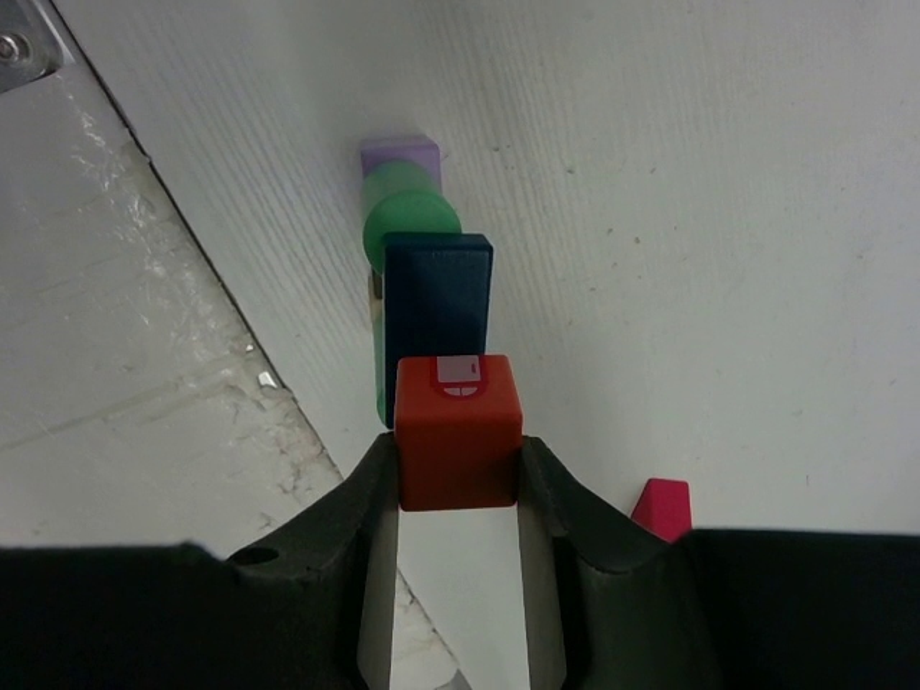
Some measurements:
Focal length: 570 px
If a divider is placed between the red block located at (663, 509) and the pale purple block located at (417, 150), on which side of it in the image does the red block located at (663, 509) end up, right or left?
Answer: right
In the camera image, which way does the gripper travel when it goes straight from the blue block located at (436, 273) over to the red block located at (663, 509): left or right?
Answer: right
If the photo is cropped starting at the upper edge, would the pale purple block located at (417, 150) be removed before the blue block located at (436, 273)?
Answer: yes
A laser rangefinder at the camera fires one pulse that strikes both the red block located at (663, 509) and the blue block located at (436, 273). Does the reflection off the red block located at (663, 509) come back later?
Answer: yes
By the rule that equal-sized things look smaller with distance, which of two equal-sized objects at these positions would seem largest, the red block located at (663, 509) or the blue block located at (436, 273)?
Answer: the blue block
